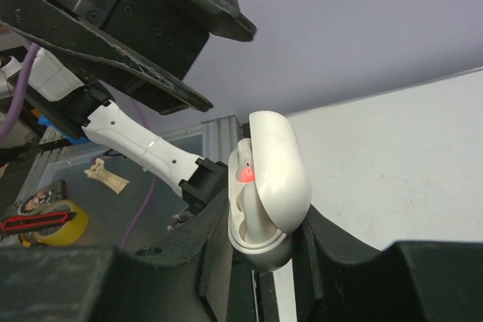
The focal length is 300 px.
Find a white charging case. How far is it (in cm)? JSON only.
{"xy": [269, 179], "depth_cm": 9.7}
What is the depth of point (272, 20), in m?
0.60
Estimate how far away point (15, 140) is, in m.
2.18
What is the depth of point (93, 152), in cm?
80.4
